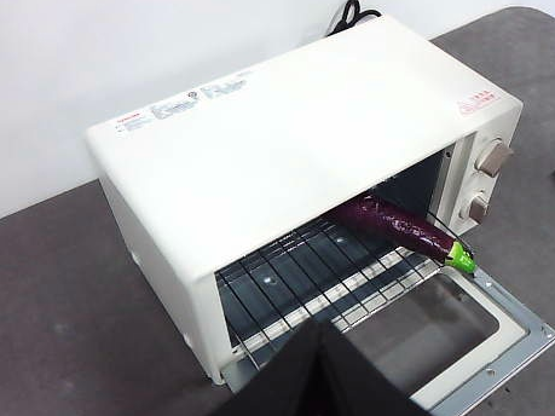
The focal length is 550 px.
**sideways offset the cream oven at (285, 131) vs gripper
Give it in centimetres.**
3.0 cm to the left, approximately.

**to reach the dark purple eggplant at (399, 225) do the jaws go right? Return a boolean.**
True

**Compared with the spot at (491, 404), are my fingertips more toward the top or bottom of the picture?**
The fingertips are closer to the top edge than the spot at (491, 404).

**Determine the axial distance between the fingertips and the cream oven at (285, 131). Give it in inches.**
Something like 15.4 in.

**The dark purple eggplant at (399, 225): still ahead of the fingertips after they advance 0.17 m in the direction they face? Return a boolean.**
True

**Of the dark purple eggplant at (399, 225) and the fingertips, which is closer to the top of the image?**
The dark purple eggplant at (399, 225) is closer to the top edge than the fingertips.

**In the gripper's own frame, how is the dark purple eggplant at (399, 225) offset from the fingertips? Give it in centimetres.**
The gripper should go 8.1 cm to the right, 12.0 cm down and 40.9 cm forward.

